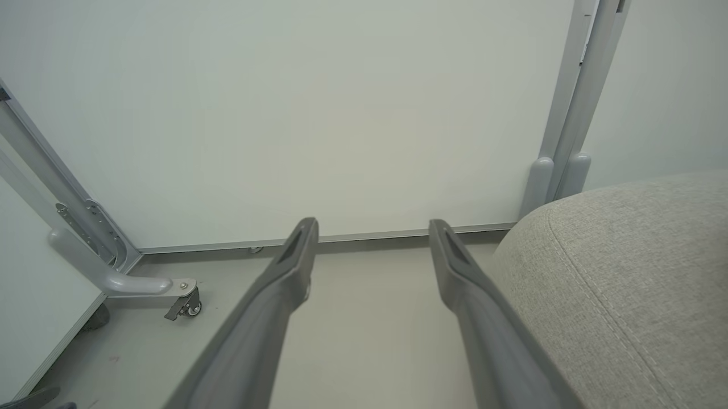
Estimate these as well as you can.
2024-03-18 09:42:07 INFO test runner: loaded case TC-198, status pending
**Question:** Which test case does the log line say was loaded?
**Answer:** TC-198

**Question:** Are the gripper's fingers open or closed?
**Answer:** The gripper is open, with a wide gap between its two fingers.

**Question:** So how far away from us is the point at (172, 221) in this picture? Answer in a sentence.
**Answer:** That's 25.0 inches.

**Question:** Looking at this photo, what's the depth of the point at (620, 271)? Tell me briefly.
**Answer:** 7.6 inches from the camera.

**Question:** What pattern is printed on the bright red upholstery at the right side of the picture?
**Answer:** The upholstery is plain light grey, not red.

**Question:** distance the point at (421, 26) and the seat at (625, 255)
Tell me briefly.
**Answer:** About 14.6 inches.

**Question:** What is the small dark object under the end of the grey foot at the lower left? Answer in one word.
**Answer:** Caster

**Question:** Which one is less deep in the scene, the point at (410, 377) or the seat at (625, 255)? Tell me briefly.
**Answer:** The seat at (625, 255), it seems.

